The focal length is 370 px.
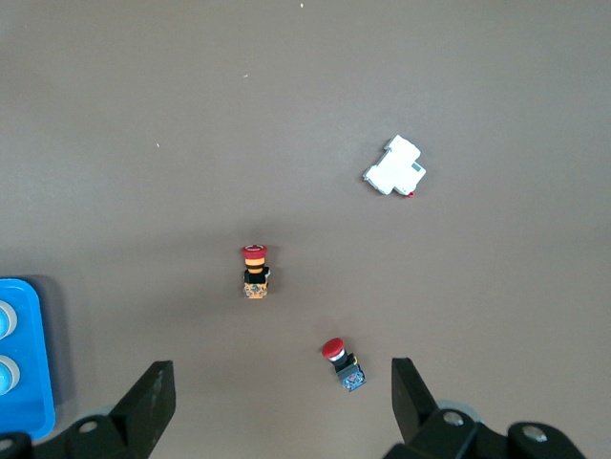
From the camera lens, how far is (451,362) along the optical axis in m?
0.60

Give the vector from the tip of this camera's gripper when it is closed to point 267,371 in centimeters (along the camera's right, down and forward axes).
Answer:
(-5.4, 17.0, 44.0)

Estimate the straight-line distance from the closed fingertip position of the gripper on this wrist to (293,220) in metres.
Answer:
0.41

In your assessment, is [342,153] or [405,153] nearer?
[405,153]

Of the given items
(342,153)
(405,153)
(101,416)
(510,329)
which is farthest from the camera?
(510,329)

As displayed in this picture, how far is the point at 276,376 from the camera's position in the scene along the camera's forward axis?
0.60 m

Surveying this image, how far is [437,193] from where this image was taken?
0.56m

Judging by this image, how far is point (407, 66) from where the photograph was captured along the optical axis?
0.54 metres

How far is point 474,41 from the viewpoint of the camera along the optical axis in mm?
535

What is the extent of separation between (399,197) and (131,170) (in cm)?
41.1

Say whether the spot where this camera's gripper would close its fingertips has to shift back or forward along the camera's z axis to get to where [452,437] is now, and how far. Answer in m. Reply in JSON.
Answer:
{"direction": "back", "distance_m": 0.068}

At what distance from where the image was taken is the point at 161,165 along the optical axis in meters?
0.56

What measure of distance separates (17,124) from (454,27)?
2.178ft

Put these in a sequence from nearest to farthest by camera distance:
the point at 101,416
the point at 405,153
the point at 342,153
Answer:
the point at 101,416
the point at 405,153
the point at 342,153

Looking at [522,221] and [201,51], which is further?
[522,221]

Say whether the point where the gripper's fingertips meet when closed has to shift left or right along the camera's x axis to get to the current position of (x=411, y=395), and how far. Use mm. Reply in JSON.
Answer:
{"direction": "right", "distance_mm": 45}

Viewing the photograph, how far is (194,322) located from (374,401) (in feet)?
1.06

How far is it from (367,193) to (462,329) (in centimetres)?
27.1

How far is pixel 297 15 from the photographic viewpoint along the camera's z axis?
1.739ft

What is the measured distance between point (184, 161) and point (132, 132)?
89 mm

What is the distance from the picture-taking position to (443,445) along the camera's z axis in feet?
0.30

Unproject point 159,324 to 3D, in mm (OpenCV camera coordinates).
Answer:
(-238, 151, 592)

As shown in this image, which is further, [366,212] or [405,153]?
[366,212]

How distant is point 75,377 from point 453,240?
652 millimetres

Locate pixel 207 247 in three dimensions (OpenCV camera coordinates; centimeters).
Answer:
(-15.6, 2.5, 57.6)

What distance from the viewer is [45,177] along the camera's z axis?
1.837 feet

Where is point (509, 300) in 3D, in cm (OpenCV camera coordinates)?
(32.4, 11.2, 58.9)
